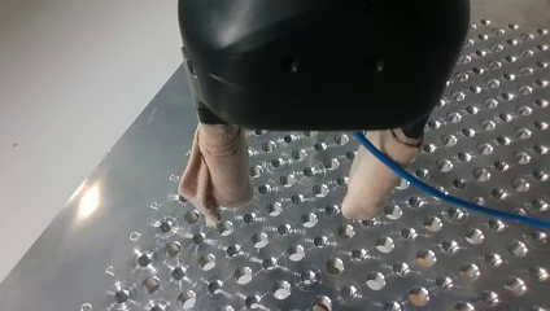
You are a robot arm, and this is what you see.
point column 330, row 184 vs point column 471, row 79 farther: point column 471, row 79
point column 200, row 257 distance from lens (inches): 7.8
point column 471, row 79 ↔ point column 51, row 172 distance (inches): 10.9
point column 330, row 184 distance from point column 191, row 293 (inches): 3.7
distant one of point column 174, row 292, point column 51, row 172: point column 51, row 172
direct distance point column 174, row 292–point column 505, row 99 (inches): 9.1
